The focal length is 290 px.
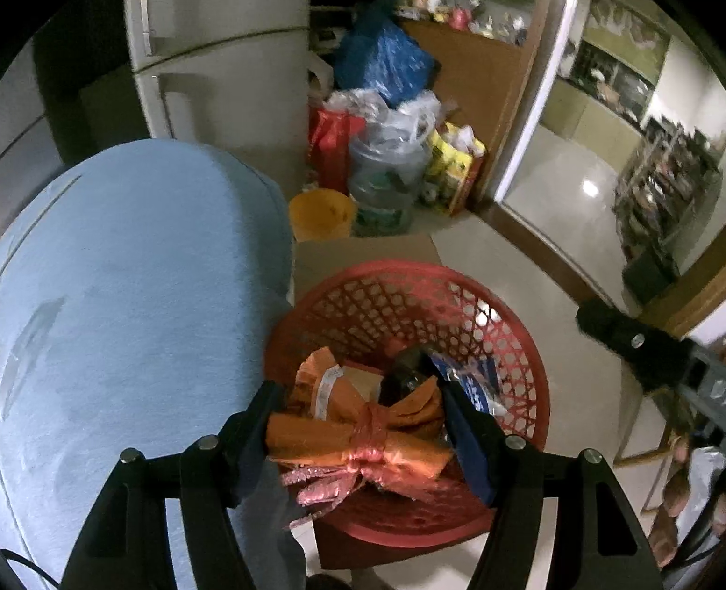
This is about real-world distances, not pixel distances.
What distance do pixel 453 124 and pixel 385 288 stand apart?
111.3 cm

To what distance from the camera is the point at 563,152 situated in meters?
1.652

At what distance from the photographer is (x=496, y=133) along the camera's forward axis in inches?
35.57

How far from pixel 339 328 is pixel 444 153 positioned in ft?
3.270

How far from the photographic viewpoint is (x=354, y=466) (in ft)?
0.278

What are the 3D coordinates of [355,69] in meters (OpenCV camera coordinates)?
(-0.027, -0.965, 0.957)

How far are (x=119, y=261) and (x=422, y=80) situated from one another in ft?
3.935

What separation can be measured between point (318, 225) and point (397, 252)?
1.606ft

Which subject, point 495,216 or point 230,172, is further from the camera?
point 495,216

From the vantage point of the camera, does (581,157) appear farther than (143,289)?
Yes

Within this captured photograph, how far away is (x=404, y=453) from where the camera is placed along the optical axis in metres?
0.084

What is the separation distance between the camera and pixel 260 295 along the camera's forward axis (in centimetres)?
18.6

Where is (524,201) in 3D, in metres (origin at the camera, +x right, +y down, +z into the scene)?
(0.850, -0.501, 1.298)

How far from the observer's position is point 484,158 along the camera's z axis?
1015 mm

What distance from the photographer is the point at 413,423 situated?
0.316ft

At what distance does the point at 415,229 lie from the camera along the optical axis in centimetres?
112.1

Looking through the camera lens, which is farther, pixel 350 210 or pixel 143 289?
pixel 350 210

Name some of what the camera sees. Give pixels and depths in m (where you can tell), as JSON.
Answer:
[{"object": "blue cushion", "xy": [126, 295], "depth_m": 0.169}, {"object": "red basket", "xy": [523, 365]}]
